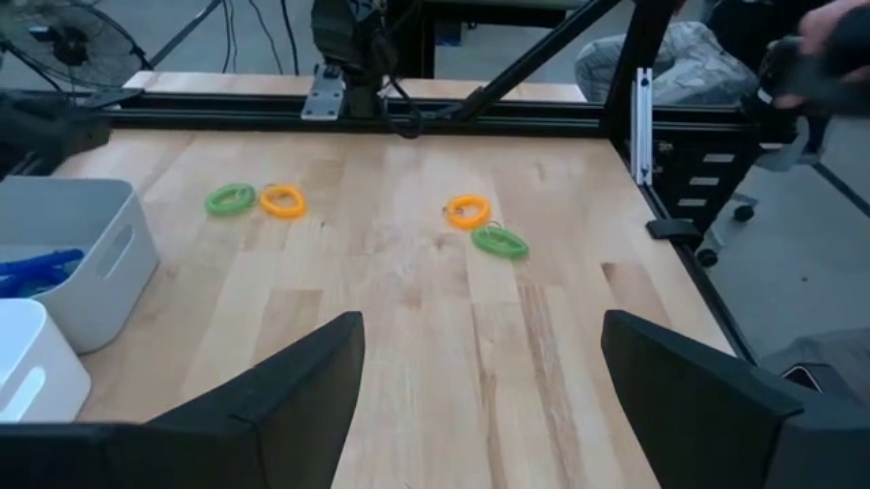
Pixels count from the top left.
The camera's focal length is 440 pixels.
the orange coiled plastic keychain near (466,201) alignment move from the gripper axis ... 21 millimetres right; 67 millimetres down
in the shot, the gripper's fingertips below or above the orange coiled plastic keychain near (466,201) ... below
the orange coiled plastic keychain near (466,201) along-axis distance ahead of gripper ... 403 millimetres
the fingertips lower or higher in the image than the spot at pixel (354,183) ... lower
